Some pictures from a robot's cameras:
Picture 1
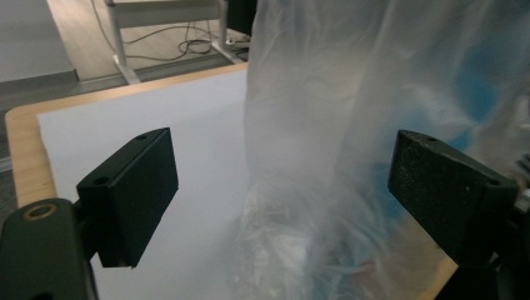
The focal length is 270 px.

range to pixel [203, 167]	400 mm.
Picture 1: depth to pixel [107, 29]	2138 mm.
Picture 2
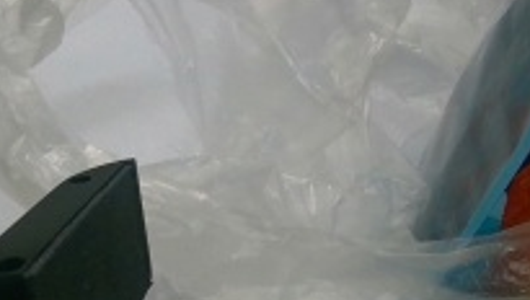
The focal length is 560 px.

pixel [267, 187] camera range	216 mm.
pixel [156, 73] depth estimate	271 mm.
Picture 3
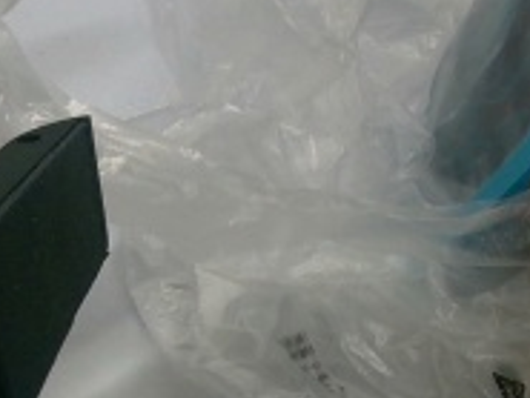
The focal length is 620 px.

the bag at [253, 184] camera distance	197 mm.
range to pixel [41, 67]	237 mm.
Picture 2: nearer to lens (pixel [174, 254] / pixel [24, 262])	Pixel [24, 262].
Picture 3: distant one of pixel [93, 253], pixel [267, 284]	Pixel [267, 284].
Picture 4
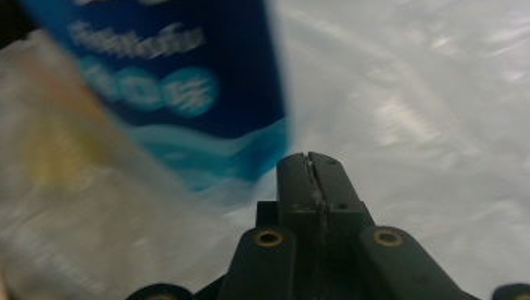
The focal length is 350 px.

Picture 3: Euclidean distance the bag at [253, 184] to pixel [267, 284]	36 mm.
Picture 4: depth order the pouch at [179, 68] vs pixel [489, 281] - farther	Pixel [489, 281].
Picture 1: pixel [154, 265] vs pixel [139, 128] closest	Pixel [154, 265].
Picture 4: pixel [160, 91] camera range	101 mm.
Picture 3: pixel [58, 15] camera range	256 mm.
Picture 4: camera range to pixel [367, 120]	207 mm.
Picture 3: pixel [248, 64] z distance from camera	237 mm.
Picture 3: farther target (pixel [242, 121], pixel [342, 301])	Pixel [242, 121].
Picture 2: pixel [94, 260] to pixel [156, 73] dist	192 mm.
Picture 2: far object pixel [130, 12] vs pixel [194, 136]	Pixel [130, 12].
